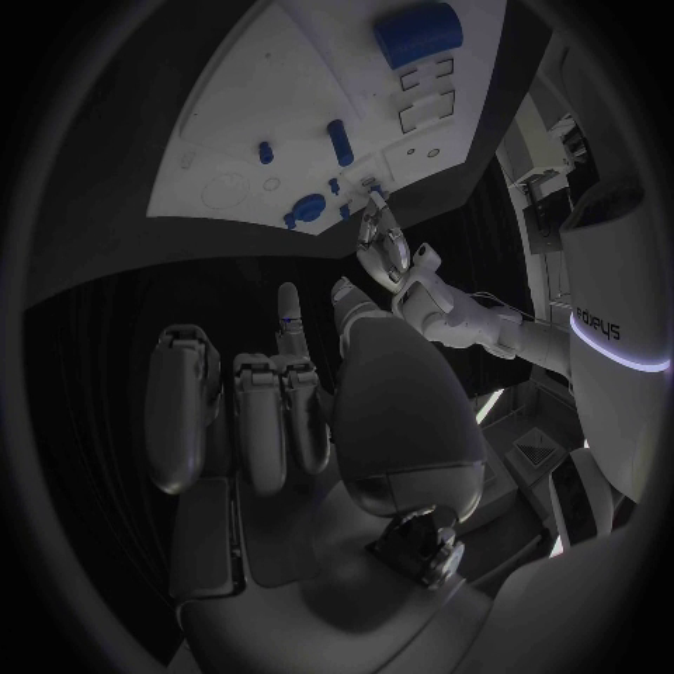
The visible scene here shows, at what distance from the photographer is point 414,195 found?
41.1 centimetres

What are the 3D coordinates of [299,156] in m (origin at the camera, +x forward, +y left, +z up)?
(0.174, 0.037, 0.162)

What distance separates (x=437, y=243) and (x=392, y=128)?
1.128 m

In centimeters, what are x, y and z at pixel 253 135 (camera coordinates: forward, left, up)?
(12.3, 7.0, 14.3)

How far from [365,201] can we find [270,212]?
0.696ft

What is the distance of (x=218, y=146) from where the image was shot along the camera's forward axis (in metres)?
0.115

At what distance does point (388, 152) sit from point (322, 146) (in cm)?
11.0

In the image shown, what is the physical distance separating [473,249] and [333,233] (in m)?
1.102

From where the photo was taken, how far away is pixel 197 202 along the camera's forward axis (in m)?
0.179

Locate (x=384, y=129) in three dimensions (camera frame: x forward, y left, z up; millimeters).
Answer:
(177, -65, 206)

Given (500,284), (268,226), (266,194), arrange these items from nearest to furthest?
1. (266,194)
2. (268,226)
3. (500,284)

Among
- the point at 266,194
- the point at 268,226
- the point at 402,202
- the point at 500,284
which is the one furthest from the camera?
the point at 500,284

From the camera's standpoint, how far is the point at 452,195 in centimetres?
45.5

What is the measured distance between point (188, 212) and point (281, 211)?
0.504 feet

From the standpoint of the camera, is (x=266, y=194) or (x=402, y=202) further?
(x=402, y=202)

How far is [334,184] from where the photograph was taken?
261 millimetres

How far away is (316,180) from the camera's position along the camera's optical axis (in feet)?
0.817

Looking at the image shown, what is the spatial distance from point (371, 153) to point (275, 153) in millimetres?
142

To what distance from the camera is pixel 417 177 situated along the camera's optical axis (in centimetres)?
30.9

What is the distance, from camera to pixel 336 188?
26.3cm

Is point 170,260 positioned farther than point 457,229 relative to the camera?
No

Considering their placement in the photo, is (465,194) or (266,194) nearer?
(266,194)

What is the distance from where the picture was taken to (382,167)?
25.4 centimetres
